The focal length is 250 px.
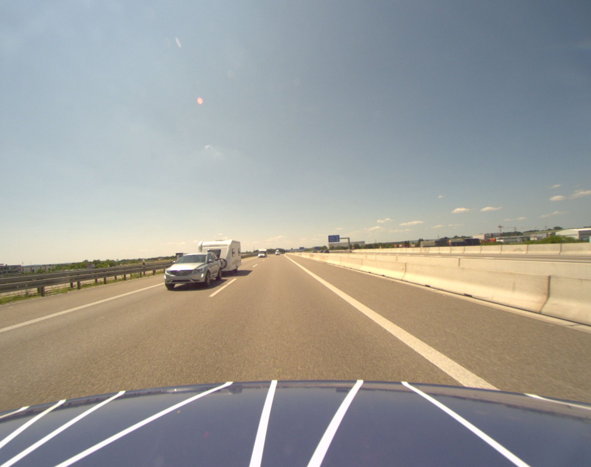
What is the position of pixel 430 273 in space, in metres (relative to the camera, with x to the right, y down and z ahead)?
(4.91, 1.52, 9.72)

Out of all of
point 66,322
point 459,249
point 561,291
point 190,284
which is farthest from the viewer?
point 459,249

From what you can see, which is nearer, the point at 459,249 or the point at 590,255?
the point at 590,255

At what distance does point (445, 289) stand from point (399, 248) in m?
63.4

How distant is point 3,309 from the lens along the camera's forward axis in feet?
26.2

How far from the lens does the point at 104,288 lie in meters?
12.5

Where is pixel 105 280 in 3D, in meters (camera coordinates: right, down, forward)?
(-11.45, 2.83, 14.13)

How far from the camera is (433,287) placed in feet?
30.6

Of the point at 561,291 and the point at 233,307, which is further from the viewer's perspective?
the point at 233,307

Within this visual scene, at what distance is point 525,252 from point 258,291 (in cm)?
3562

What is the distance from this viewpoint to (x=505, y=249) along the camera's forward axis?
34765 millimetres

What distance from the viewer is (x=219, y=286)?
1219cm

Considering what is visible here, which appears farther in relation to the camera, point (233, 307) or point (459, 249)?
point (459, 249)

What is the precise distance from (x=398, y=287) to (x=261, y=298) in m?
5.57

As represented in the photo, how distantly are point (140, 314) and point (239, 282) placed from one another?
22.7 feet

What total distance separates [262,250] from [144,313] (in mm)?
69678

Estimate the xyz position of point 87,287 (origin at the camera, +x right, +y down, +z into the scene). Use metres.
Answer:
(-12.04, 3.13, 13.43)

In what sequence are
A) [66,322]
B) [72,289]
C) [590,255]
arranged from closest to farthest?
[66,322] < [72,289] < [590,255]

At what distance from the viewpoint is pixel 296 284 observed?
40.1ft

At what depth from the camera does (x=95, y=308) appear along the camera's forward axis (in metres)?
7.73

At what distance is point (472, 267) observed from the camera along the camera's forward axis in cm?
1100

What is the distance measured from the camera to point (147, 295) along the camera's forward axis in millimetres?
10084

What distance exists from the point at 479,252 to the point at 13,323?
4733 centimetres
